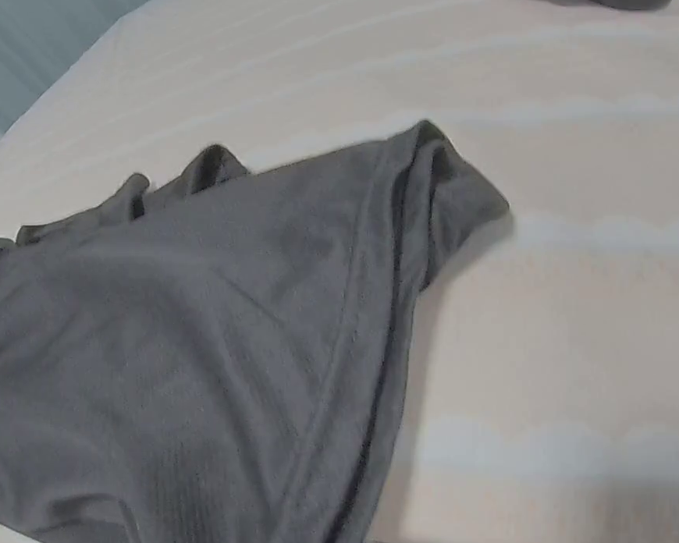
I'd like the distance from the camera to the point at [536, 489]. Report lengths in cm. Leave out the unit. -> 9.9
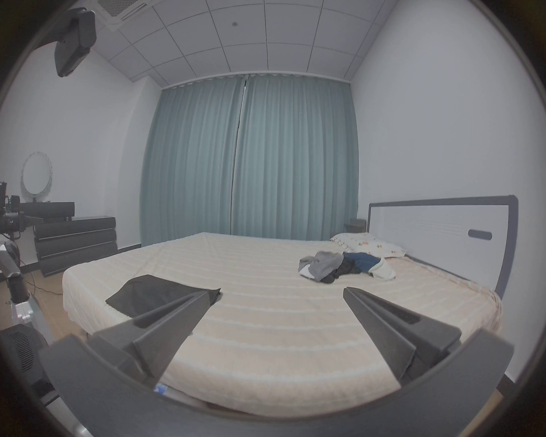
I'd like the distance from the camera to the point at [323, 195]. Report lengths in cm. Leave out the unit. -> 184.0
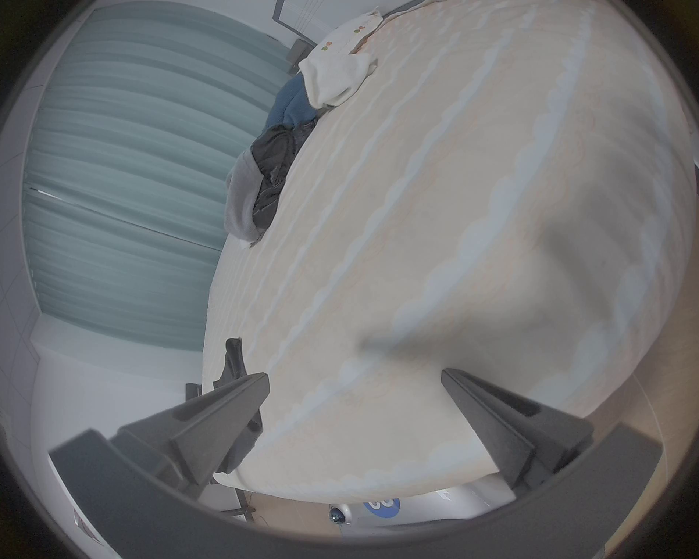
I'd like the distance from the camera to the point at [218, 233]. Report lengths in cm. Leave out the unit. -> 141.7
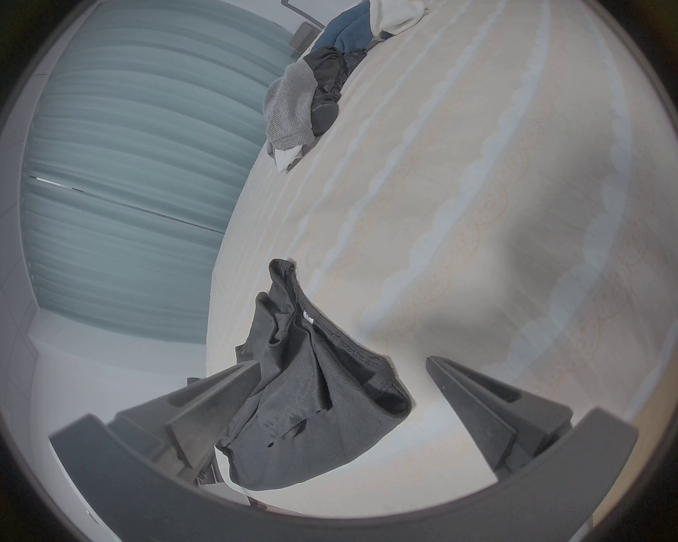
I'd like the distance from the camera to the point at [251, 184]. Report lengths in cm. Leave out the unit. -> 74.9
